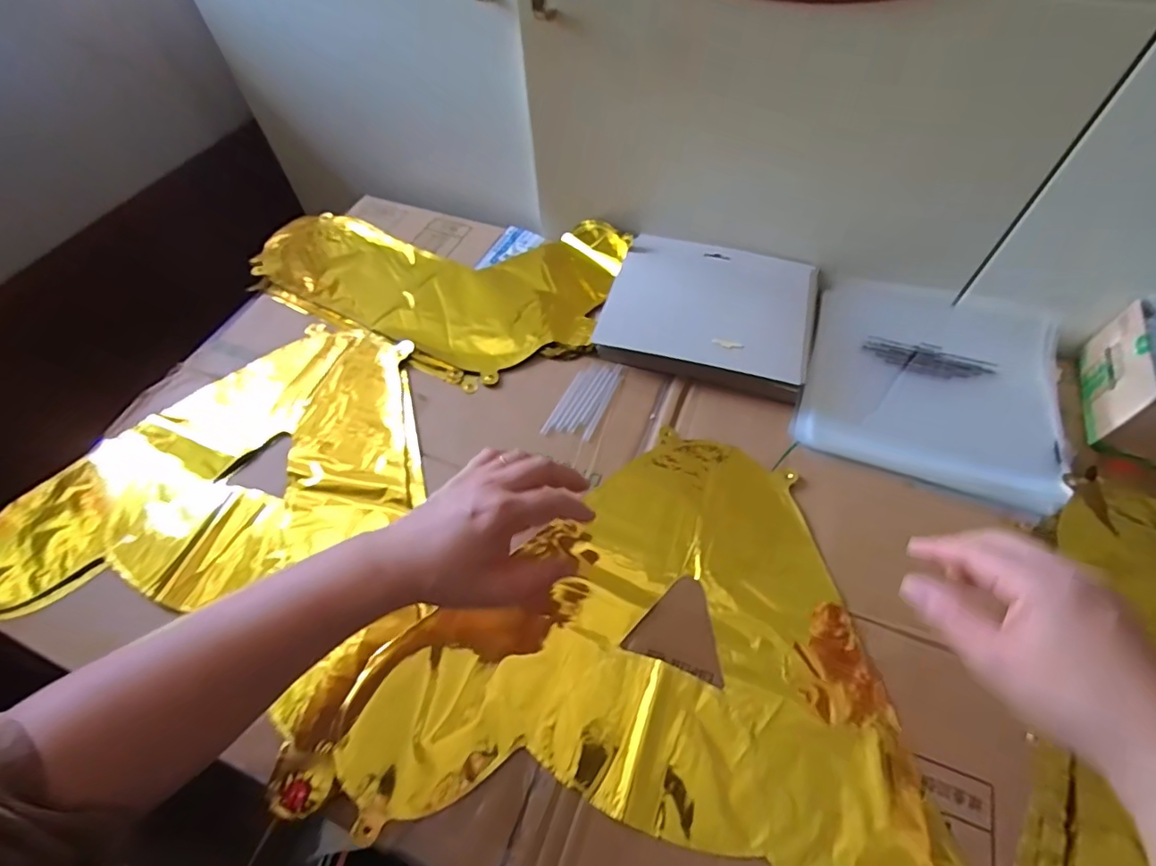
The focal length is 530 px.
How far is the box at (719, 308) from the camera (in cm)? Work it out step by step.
Endpoints: (610, 289), (813, 337)
True span ≈ 20.8 cm
Apparent span = sqrt((813 - 610)^2 + (337 - 289)^2) = 209 px
Depth = focal length * true span / apparent span = 530 * 20.8 / 209 = 52.7 cm
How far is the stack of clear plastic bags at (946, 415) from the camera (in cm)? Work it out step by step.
Endpoints: (806, 373), (1063, 433)
True span ≈ 24.5 cm
Apparent span = sqrt((1063 - 806)^2 + (433 - 373)^2) = 264 px
Depth = focal length * true span / apparent span = 530 * 24.5 / 264 = 49.2 cm
